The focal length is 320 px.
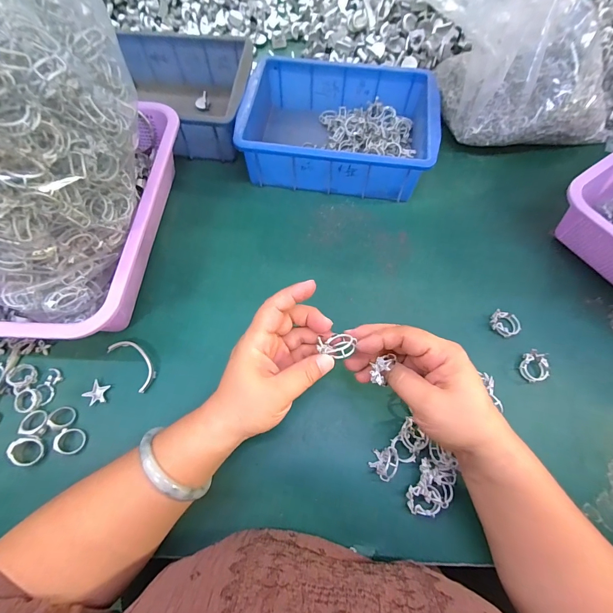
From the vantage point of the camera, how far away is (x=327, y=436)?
313mm

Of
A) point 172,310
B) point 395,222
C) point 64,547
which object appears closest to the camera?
point 64,547

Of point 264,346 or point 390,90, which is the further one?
point 390,90

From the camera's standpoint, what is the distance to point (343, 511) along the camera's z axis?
0.29 metres

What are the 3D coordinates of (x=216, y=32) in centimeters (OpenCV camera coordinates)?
(-15.4, -47.2, 54.5)

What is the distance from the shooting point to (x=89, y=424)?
0.31 m

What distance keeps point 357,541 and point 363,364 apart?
0.508 feet

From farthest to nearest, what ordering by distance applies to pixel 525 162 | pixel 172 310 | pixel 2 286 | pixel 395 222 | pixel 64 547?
pixel 525 162 > pixel 395 222 > pixel 172 310 > pixel 2 286 > pixel 64 547

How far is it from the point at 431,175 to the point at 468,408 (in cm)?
34.3

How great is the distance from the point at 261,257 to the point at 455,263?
0.24m

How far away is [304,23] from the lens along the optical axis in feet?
1.81

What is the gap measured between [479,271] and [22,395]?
0.52 m

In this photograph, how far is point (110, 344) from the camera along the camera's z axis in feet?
1.13

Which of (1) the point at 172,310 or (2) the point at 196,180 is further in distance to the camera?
(2) the point at 196,180

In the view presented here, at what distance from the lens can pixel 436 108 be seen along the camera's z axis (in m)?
0.40

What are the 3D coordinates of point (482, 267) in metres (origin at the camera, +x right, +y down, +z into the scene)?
(0.215, -0.048, 0.386)

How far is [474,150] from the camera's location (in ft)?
1.52

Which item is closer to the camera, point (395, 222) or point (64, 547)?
point (64, 547)

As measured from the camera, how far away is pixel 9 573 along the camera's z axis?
20.5cm

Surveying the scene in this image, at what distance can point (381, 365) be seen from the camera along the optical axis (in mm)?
255

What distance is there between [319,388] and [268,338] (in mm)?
114

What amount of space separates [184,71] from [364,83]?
11.04 inches

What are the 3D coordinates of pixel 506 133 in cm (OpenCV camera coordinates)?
(26.4, -22.8, 41.8)
